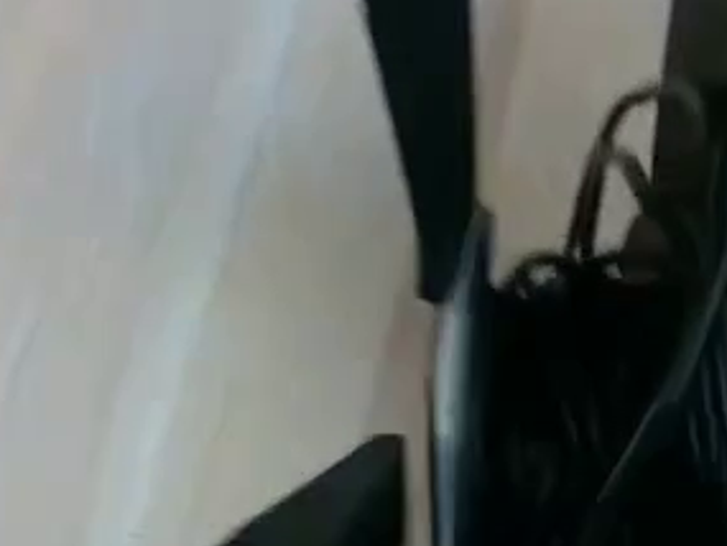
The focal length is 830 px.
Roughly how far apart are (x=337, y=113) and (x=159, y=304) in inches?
1.91

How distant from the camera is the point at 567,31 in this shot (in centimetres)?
16.3

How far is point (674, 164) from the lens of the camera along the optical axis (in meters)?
0.097

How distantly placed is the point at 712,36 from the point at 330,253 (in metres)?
0.079

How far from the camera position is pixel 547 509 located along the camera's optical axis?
91 millimetres

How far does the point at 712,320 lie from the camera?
0.275 feet

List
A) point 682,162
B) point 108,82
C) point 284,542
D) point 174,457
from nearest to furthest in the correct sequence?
point 284,542 → point 682,162 → point 174,457 → point 108,82

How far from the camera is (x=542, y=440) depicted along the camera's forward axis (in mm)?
94

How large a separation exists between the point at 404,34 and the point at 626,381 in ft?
0.145

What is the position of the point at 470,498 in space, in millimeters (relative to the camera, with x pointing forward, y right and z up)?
(95, 13, -27)

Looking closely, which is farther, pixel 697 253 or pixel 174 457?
pixel 174 457

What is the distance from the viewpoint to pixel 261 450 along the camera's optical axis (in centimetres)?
14.0

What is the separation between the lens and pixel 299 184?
0.513 feet

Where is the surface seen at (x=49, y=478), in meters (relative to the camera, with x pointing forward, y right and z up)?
(0.141, -0.052, -0.034)

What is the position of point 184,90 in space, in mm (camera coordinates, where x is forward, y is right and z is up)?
(165, -33, 34)

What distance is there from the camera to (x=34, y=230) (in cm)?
15.8

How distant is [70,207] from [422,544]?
88 millimetres

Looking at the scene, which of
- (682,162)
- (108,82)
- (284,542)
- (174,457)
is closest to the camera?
(284,542)

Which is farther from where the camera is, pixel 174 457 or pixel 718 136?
pixel 174 457

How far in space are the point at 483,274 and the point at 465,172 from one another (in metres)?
0.014

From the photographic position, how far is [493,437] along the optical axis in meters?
0.097

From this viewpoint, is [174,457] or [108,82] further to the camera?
[108,82]
